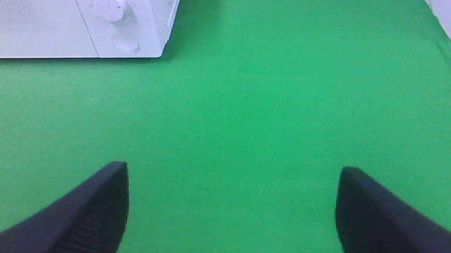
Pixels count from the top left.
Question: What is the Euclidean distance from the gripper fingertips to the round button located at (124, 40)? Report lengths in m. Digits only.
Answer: 0.44

